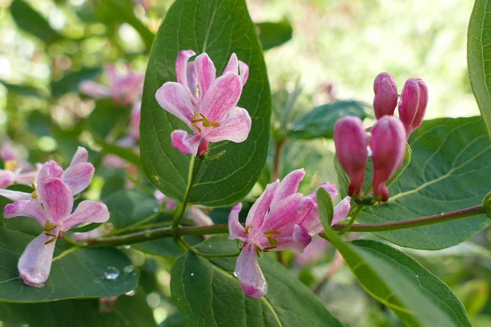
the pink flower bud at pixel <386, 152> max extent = 1.6 centimetres.
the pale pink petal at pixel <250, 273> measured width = 0.5 centimetres.
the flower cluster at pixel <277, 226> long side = 2.6 centimetres.
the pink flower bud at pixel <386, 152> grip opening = 0.6 centimetres.
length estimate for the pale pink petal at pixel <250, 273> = 1.1 centimetres.
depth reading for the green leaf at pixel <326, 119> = 17.9 centimetres.
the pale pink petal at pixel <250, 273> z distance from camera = 11.4 centimetres.
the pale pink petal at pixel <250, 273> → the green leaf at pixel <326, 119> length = 7.8 centimetres.
